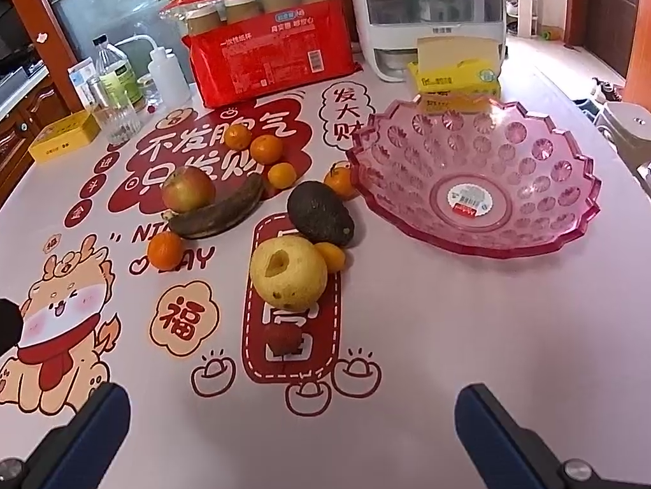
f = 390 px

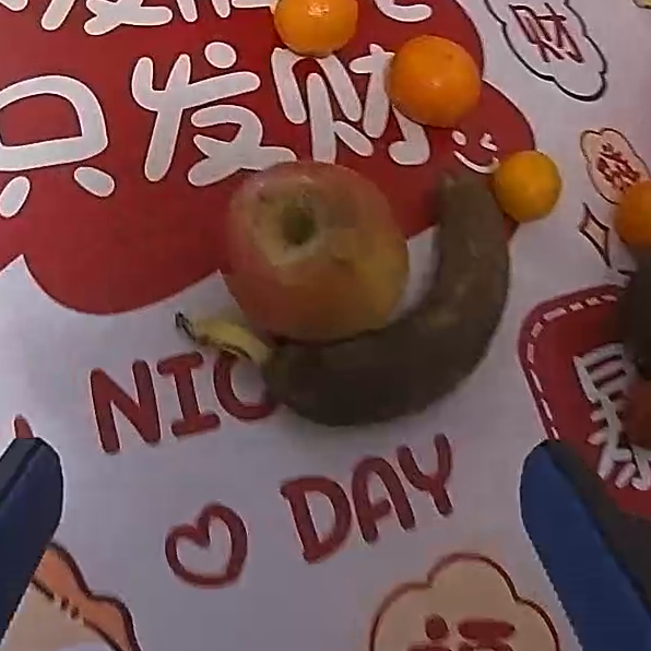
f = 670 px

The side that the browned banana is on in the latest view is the right.
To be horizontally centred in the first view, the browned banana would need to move right.
